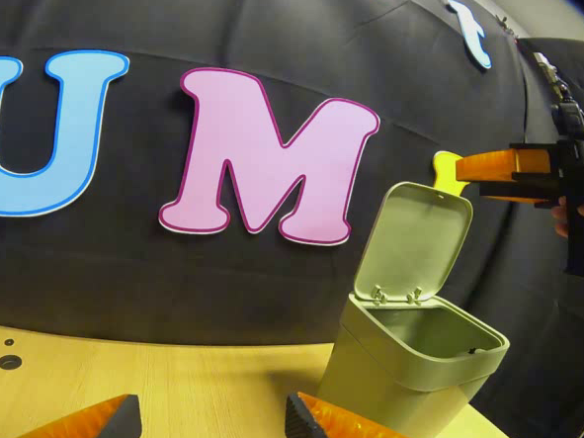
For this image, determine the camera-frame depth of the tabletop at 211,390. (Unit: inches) 19.7
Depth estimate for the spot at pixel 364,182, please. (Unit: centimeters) 61.7
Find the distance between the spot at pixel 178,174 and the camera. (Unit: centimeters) 47.0
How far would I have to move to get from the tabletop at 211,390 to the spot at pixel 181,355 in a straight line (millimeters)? 133
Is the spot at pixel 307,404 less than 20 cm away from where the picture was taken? yes
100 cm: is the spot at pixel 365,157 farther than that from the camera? no
